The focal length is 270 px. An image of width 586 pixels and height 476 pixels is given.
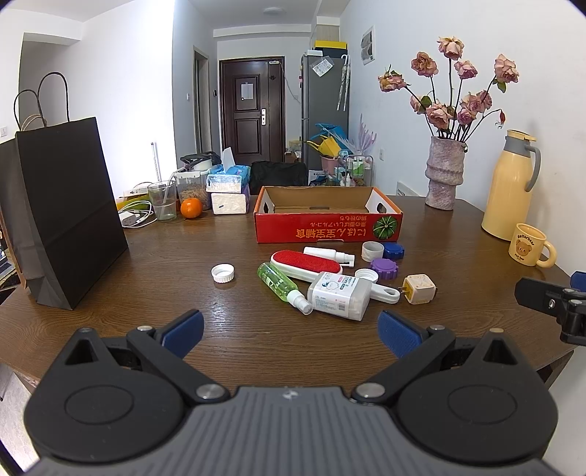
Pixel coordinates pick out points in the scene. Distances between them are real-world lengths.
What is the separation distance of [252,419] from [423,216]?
2.731 feet

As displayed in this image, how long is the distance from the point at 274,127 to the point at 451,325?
4.88 meters

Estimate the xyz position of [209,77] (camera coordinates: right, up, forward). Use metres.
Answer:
(-1.333, 2.704, 3.692)

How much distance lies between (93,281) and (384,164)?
6.848 feet

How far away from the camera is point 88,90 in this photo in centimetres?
220.8

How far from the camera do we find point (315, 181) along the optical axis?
3097mm

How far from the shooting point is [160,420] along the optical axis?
1.75 inches

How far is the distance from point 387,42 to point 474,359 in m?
2.31

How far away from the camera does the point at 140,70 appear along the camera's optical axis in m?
2.21

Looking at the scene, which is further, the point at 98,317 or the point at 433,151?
the point at 433,151

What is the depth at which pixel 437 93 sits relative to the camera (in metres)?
1.12

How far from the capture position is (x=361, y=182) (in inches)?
91.03

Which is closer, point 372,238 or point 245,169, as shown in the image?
point 372,238

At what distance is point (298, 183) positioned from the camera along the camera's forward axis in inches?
78.39

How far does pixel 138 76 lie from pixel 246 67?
8.007ft

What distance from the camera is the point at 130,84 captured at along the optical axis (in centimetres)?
226.6

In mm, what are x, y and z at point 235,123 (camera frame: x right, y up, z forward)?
(-1029, 2202, 4587)

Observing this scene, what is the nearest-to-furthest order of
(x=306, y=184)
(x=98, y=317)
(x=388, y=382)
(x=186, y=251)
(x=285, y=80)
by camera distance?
(x=388, y=382), (x=98, y=317), (x=186, y=251), (x=306, y=184), (x=285, y=80)

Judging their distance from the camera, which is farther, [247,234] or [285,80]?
[285,80]

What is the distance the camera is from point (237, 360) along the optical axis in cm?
31.7

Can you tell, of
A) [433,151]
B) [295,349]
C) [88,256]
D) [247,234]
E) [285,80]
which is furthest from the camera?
[285,80]

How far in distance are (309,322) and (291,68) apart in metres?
4.95

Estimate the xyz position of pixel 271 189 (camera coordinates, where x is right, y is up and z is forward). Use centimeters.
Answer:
(-5.7, 15.7, 77.5)
